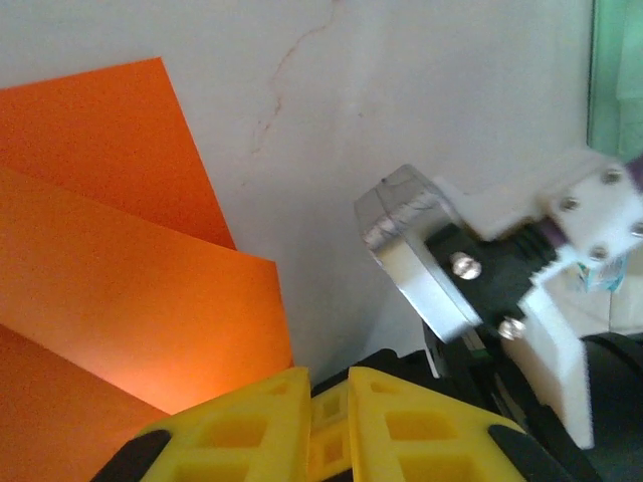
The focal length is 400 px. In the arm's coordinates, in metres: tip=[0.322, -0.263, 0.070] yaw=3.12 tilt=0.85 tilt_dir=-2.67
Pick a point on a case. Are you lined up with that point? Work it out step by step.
Case: at (615, 70)
Where the gripper would land, going straight down: (223, 340)
Offset right in the image: about 0.410 m
Offset up in the image: about 0.171 m
Image right, in the arm's axes = (cos(yaw), sin(yaw)) = (cos(3.12), sin(3.12)) = (-1.000, 0.022)
Image up, in the arm's axes = (-sin(yaw), cos(yaw)) = (-0.022, -1.000)
Move = offset right * image right + offset up * image up = 0.410 * (-1.000, 0.022) + 0.171 * (-0.022, -1.000) = (-0.414, -0.162) m
Goal = tip + move = (0.322, -0.263) + (-0.414, -0.162) = (-0.092, -0.425) m
Distance to move = sqrt((-0.414)^2 + (-0.162)^2) = 0.445 m
Lined up (within 0.02 m)? 0.445 >= 0.02, so no
